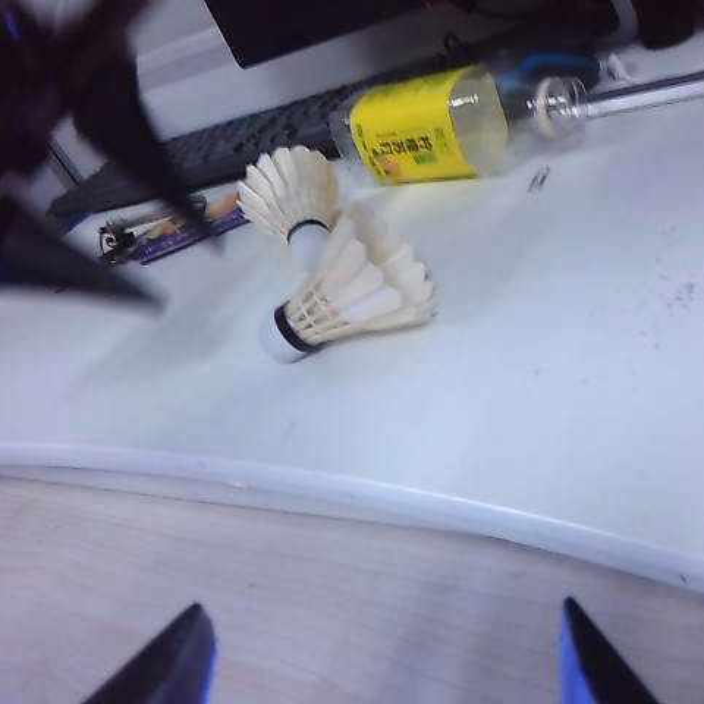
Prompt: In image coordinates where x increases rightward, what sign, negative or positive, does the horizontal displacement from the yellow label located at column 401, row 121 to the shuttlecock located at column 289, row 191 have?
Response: negative

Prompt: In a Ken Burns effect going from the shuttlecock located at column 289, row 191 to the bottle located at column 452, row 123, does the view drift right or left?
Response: right

